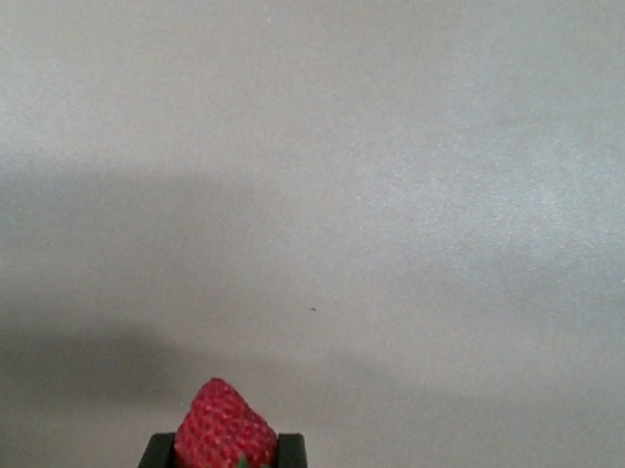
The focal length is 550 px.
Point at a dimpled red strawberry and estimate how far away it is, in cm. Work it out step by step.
Position in the image: (226, 447)
Opposite edges: (175, 454), (275, 454)
Apparent size = 275 − 175 = 100 px
Actual size ≈ 2.7 cm
Distance = focal length × actual size ÷ apparent size = 550 × 2.7 ÷ 100 = 14.8 cm
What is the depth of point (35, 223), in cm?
23.3
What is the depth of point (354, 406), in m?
0.240
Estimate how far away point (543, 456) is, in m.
0.240
